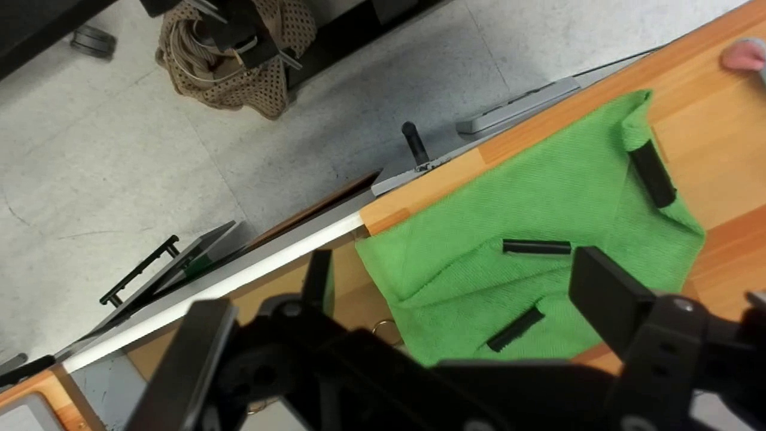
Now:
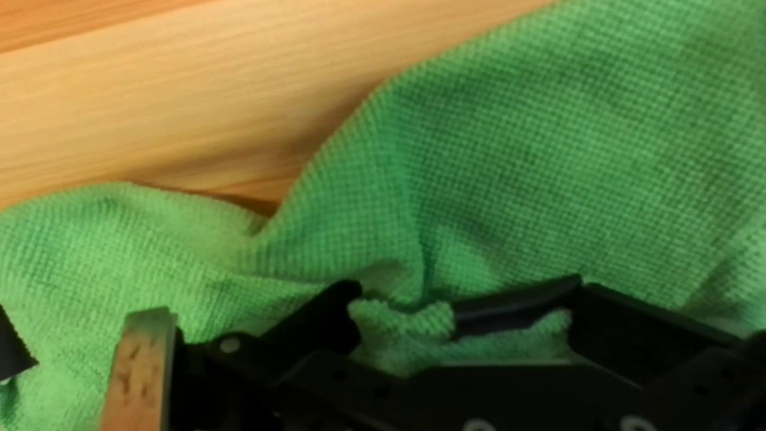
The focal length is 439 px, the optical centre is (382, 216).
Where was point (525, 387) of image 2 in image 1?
on the gripper
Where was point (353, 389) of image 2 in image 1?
on the gripper
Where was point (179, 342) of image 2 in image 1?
on the gripper
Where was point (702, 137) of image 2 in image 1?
out of view
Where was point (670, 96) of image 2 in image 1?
out of view
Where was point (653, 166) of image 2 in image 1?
out of view
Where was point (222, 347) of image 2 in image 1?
on the gripper
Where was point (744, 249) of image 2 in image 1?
out of view
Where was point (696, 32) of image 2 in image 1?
out of view
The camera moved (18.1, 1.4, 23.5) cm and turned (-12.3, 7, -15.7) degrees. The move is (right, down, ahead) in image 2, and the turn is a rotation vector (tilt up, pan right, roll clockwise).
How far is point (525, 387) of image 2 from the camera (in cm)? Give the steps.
In image 1: it moves with the camera, so can't triangulate
Estimated depth ≈ 8.8 cm
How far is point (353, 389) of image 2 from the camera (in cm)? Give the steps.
In image 1: it moves with the camera, so can't triangulate
Estimated depth ≈ 8.3 cm
